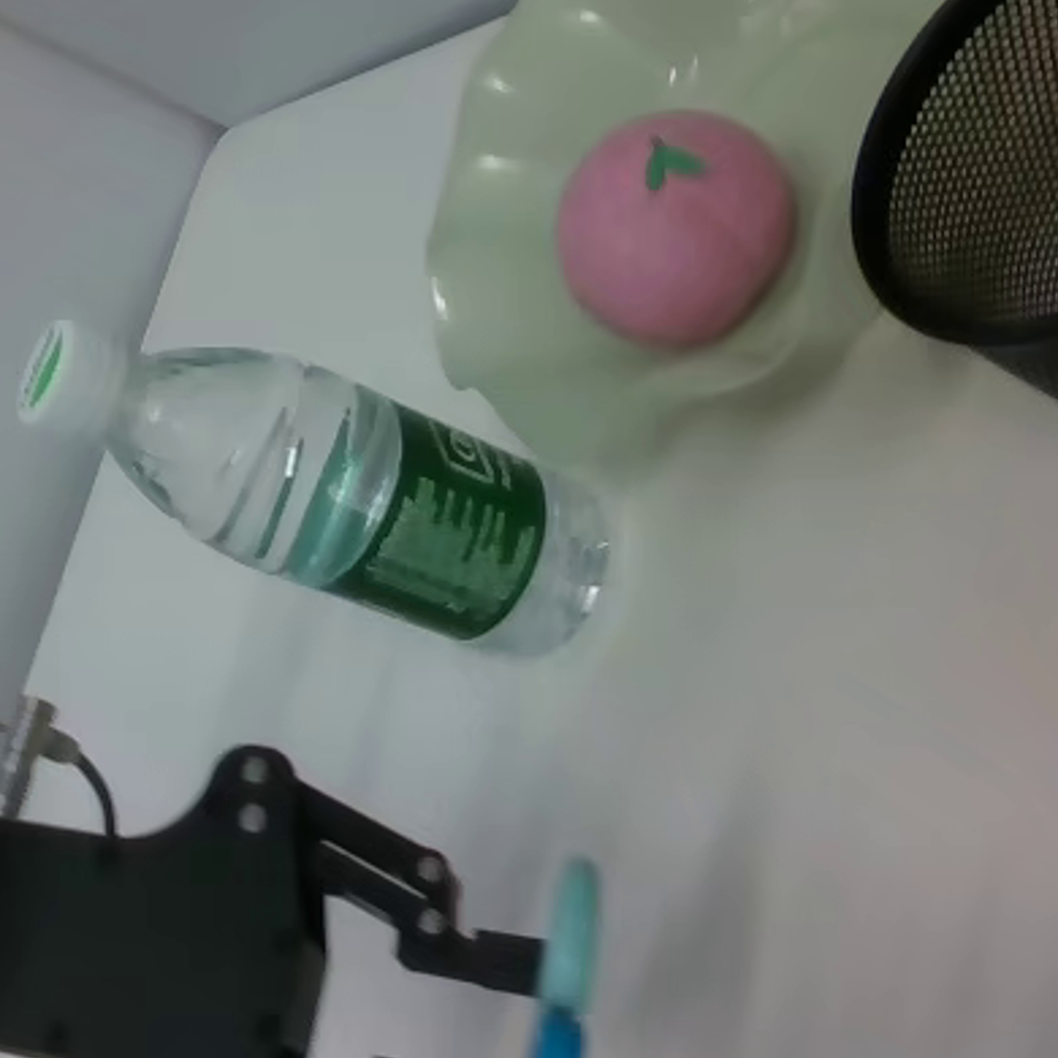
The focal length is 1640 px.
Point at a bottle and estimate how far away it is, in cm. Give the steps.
Location: (324, 484)
Opposite edges: (26, 376), (604, 580)
Span in the image = √((604 - 26)² + (580 - 376)²) = 613 px
True span ≈ 18.0 cm
Distance = focal length · true span / span in the image = 1640 · 18.0 / 613 = 48.2 cm
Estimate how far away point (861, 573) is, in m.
0.41
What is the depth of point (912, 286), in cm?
29.0
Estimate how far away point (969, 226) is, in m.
0.31
